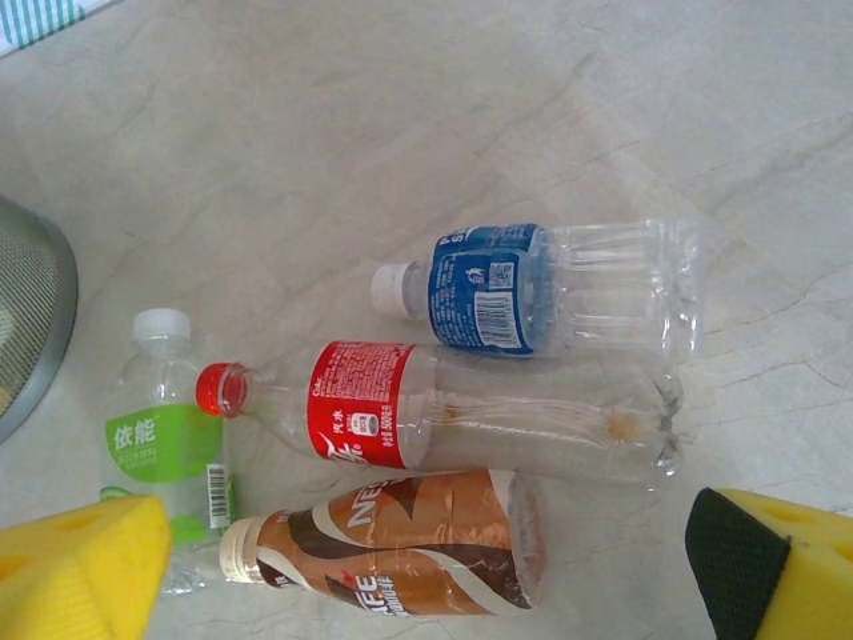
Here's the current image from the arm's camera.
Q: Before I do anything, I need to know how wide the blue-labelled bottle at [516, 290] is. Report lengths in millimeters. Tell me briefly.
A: For the blue-labelled bottle at [516, 290], the width is 61 millimeters.
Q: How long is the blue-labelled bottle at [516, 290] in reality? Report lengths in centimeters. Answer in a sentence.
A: Based on the photo, the length of the blue-labelled bottle at [516, 290] is estimated at 15.8 centimeters.
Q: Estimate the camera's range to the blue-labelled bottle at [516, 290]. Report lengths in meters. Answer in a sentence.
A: In this image, the depth of the blue-labelled bottle at [516, 290] is roughly 0.230 meters.
